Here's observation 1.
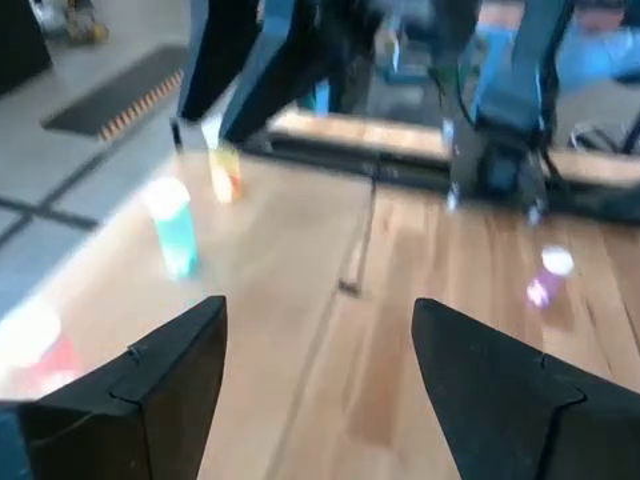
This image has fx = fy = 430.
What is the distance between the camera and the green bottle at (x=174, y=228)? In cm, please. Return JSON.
{"estimate_cm": 27.4}

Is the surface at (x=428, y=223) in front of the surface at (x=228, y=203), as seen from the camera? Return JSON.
{"estimate": false}

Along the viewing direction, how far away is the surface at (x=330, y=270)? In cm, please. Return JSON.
{"estimate_cm": 31.0}

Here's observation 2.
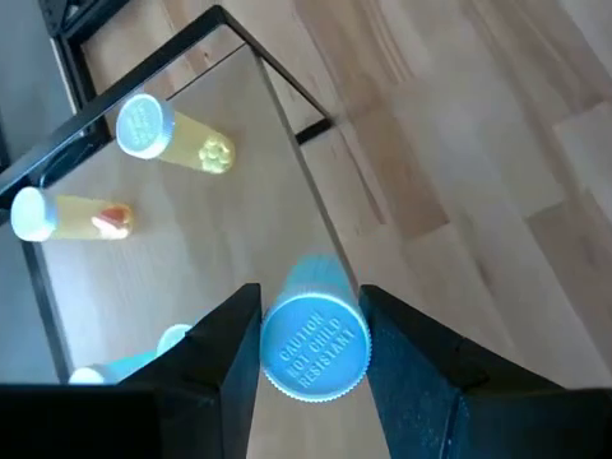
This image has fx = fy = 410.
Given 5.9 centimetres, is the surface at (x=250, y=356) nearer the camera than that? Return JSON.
{"estimate": false}

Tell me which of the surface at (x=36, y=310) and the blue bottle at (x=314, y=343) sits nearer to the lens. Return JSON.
{"estimate": "blue bottle at (x=314, y=343)"}

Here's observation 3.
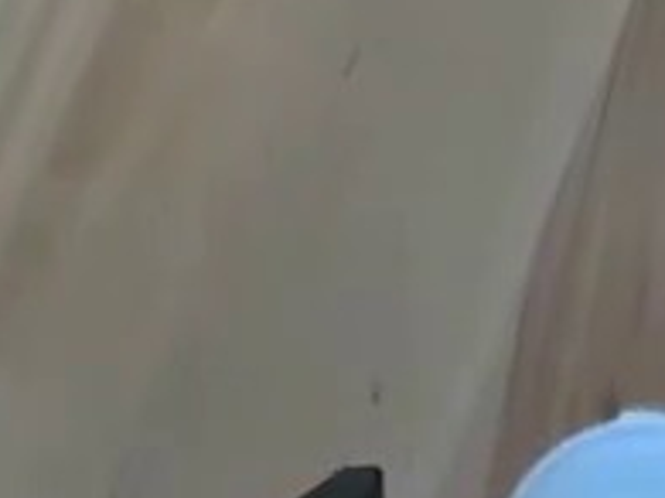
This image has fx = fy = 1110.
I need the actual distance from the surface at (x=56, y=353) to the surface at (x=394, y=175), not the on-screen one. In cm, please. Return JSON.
{"estimate_cm": 5.4}

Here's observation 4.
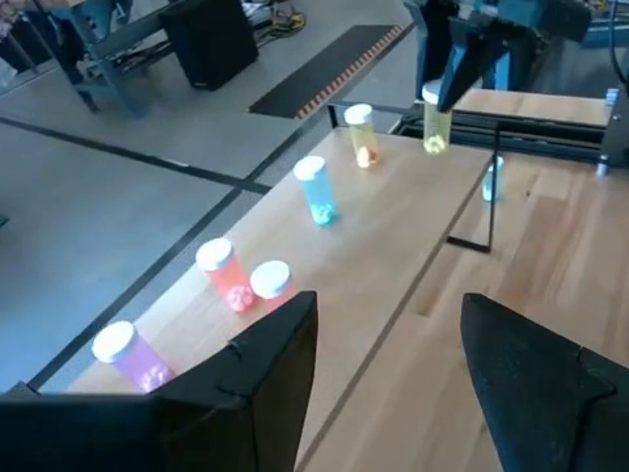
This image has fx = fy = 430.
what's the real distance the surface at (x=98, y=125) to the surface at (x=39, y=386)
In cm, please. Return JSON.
{"estimate_cm": 236.3}

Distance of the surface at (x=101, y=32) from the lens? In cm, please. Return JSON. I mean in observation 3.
{"estimate_cm": 17.4}

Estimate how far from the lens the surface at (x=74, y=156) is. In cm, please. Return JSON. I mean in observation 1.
{"estimate_cm": 219.3}

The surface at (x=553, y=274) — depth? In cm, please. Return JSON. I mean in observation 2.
{"estimate_cm": 29.4}

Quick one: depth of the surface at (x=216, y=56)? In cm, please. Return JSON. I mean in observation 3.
{"estimate_cm": 17.1}

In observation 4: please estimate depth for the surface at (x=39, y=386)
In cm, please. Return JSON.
{"estimate_cm": 168.3}

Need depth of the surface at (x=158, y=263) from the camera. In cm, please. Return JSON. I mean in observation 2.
{"estimate_cm": 23.8}

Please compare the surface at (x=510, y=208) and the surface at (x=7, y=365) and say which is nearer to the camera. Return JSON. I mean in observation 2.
{"estimate": "surface at (x=510, y=208)"}

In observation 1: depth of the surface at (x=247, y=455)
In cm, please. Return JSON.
{"estimate_cm": 21.3}

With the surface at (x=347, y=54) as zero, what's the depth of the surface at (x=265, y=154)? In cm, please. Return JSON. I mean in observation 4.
{"estimate_cm": -78.6}

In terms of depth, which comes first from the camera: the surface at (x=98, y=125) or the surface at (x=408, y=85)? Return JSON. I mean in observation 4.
{"estimate": "surface at (x=408, y=85)"}

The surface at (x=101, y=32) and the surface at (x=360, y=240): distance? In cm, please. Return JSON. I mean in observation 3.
{"estimate_cm": 5.0}

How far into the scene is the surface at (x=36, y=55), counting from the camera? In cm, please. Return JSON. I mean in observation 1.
{"estimate_cm": 290.3}

